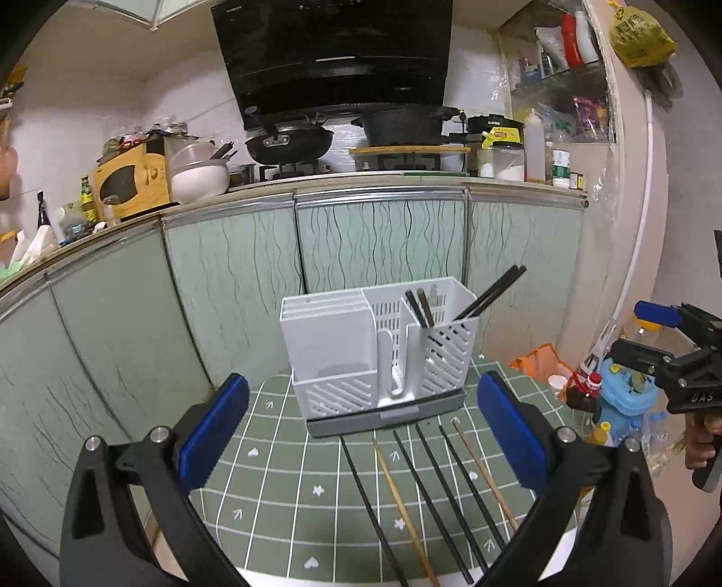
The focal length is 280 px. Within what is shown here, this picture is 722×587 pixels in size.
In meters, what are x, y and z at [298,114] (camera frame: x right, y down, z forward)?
(-0.280, -0.817, 1.003)

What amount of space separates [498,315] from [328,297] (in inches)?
25.31

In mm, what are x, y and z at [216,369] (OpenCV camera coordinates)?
(-541, 259, 912)

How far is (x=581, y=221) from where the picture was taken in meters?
0.658

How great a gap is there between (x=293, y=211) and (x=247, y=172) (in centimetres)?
54.1

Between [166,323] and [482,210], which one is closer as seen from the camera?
[482,210]

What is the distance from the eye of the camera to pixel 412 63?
0.776m

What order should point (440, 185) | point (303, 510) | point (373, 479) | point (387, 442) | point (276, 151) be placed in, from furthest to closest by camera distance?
point (276, 151) → point (440, 185) → point (387, 442) → point (373, 479) → point (303, 510)

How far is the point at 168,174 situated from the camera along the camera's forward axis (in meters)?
0.787

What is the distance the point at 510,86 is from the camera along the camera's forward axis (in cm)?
89.0

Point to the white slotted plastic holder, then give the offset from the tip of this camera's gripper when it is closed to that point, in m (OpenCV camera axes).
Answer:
[379,357], offset (0.022, 0.034, 0.197)

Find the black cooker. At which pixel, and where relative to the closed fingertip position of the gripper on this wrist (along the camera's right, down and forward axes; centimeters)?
(494, 123), offset (50.0, -69.6, 66.7)

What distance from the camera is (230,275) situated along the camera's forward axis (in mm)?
753

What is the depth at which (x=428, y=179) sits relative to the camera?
643 millimetres

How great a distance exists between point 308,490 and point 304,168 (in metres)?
1.009

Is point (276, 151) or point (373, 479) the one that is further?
point (276, 151)

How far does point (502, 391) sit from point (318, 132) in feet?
3.114

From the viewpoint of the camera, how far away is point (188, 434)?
66mm

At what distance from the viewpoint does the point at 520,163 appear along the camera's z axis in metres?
0.657
